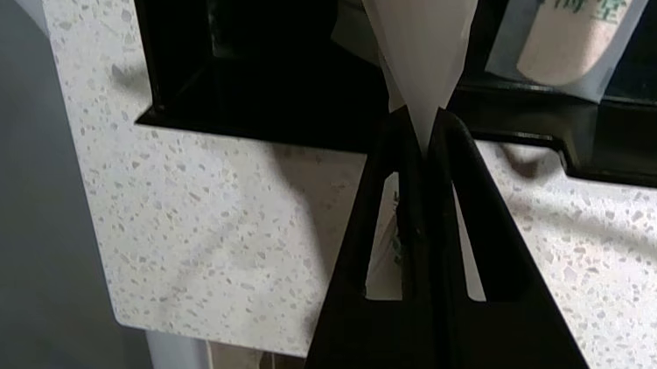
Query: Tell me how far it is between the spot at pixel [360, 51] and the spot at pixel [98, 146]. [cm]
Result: Best guess: 13.4 centimeters.
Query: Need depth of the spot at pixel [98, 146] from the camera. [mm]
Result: Around 254 millimeters.
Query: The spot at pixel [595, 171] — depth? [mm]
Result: Somewhere near 151 millimeters.
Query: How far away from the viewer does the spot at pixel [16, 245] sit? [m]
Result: It's about 1.087 meters away.
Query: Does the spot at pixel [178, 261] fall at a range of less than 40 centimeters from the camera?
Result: yep
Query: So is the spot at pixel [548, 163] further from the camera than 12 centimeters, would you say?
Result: yep
